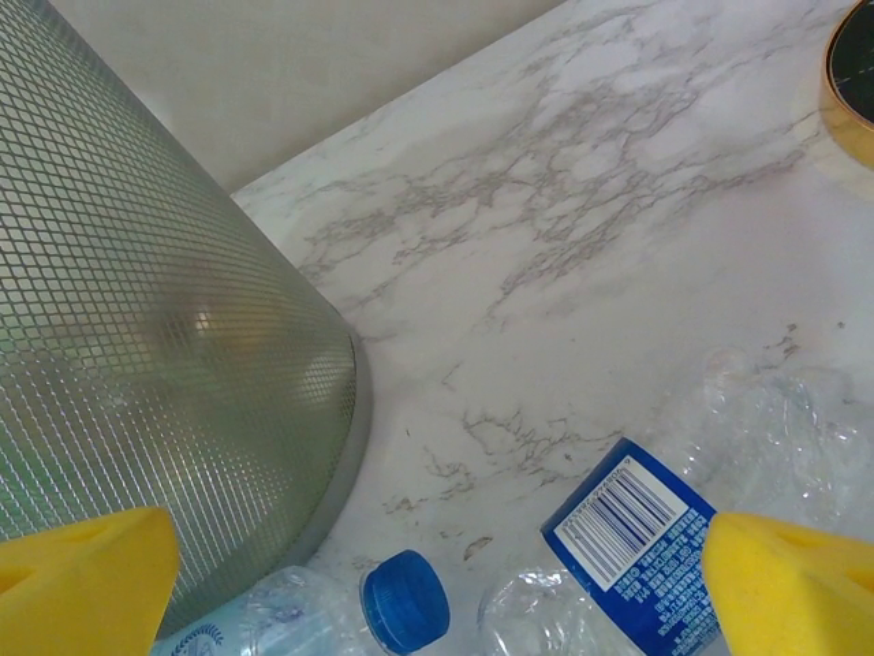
Splitting the photo into two halves along a vertical line through the gripper, is the bottle at [295, 614] missing from the left or right part?
right

Pulling the bottle at [295, 614] to centre it in the picture: is the leading edge its right or left side?
right

